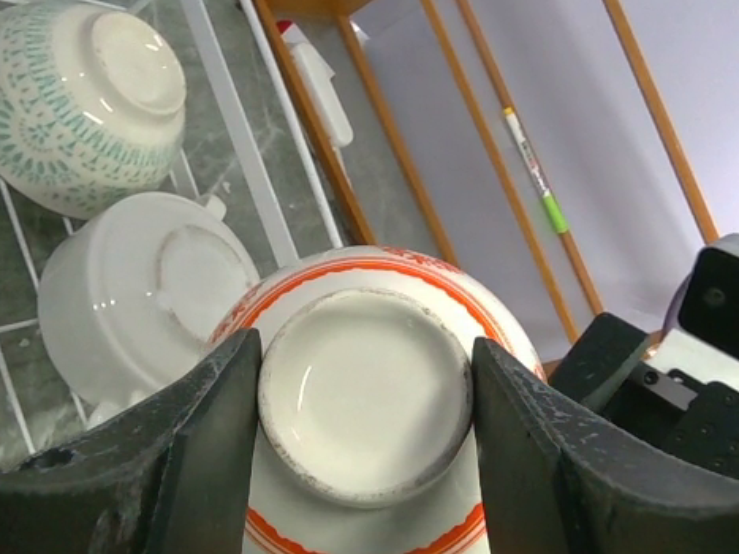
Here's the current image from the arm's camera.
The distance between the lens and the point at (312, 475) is 13.3 cm.
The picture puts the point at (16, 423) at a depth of 29.7 cm.
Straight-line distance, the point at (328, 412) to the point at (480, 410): 3.4 cm.
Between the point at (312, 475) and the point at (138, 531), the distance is 6.6 cm.
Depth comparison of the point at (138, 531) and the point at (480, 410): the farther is the point at (480, 410).
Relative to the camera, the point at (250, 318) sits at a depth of 15.8 cm.
